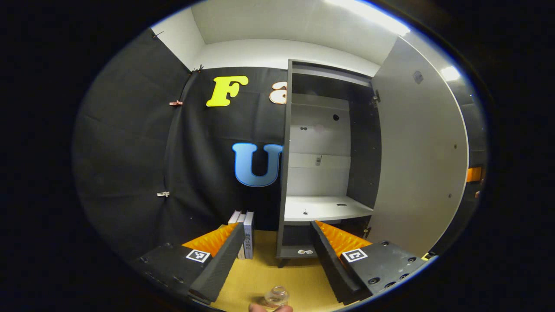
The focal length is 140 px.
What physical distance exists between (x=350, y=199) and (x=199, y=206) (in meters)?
0.941

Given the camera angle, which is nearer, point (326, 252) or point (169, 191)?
point (326, 252)

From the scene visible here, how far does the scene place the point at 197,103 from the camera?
2.663 ft

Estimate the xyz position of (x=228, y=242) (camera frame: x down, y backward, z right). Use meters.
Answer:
(0.083, -0.095, -0.041)

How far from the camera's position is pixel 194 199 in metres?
0.805

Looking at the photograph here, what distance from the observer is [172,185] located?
74.3cm

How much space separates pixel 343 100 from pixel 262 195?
2.651 feet

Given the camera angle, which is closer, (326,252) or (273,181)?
(326,252)

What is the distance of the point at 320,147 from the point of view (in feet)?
2.194

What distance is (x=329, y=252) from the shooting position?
7.5cm

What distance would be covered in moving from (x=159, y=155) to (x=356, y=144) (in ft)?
3.749

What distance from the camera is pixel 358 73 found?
0.392m

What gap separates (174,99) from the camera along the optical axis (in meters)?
0.716

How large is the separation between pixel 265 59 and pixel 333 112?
824mm

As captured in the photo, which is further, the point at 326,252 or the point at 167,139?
the point at 167,139

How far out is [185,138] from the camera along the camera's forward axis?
0.791m

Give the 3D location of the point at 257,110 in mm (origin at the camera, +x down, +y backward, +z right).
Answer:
(-352, -851, -120)
